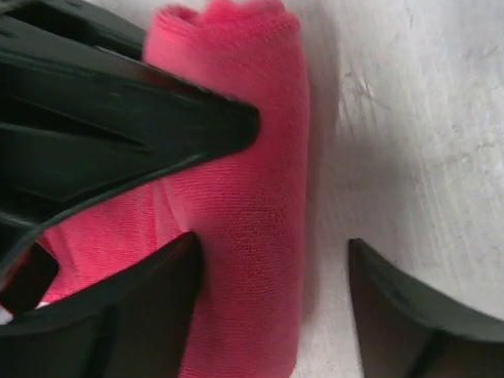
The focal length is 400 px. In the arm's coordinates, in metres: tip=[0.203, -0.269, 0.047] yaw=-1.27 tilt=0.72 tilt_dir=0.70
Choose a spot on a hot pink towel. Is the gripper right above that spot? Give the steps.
Hot pink towel: pixel (253, 206)
Spot straight below the gripper: (273, 245)
Error right in the image ≈ -0.003 m
Error up in the image ≈ 0.017 m
Image right, in the arm's axes = (cos(yaw), sin(yaw)) = (cos(-1.27), sin(-1.27)) = (0.296, -0.955)
Image up, in the arm's axes = (-sin(yaw), cos(yaw)) = (0.955, 0.296)
Move = error right × image right + error up × image up = -0.003 × (0.296, -0.955) + 0.017 × (0.955, 0.296) = (0.015, 0.008) m
New position = tip + move = (0.203, -0.269) + (0.015, 0.008) = (0.218, -0.261) m
Distance to move = √(0.015² + 0.008²) = 0.017 m
Lined up (within 0.02 m)? 0.017 < 0.02, so yes
